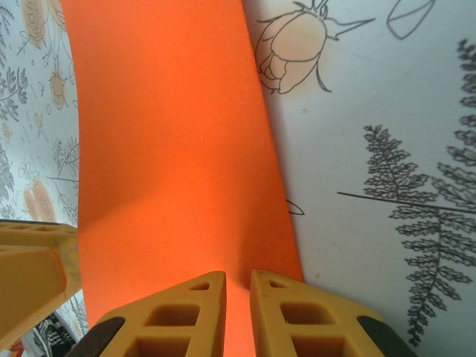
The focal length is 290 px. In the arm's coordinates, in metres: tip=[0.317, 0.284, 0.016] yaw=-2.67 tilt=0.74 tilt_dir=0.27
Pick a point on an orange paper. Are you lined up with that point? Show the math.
Orange paper: at (182, 201)
Going straight down, the gripper lands at: (241, 283)
Offset right in the image ≈ -0.026 m
Offset up in the image ≈ 0.022 m
Image right, in the arm's axes = (cos(yaw), sin(yaw)) = (cos(-2.67), sin(-2.67)) = (-0.891, -0.454)
Image up, in the arm's axes = (-sin(yaw), cos(yaw)) = (0.454, -0.891)
Move = offset right * image right + offset up * image up = -0.026 * (-0.891, -0.454) + 0.022 * (0.454, -0.891) = (0.033, -0.008) m
New position = tip + move = (0.317, 0.284) + (0.033, -0.008) = (0.350, 0.276) m
Distance to move = sqrt(0.033^2 + (-0.008)^2) = 0.034 m
Lined up (within 0.02 m)? 0.034 >= 0.02, so no
